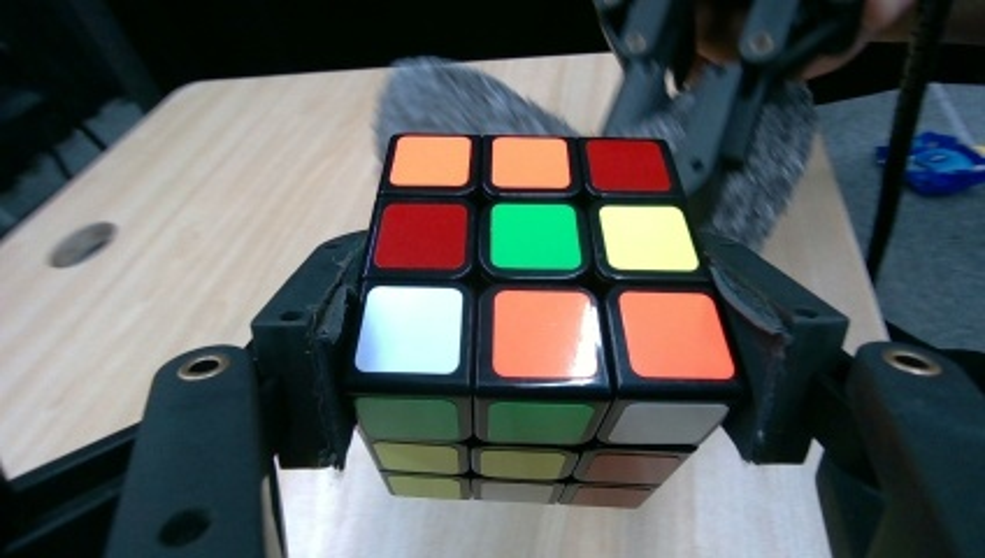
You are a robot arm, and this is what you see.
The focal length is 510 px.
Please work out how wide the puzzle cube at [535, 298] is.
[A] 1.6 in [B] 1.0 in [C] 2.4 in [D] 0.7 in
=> [C]
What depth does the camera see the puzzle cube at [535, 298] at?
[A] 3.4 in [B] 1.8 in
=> [A]
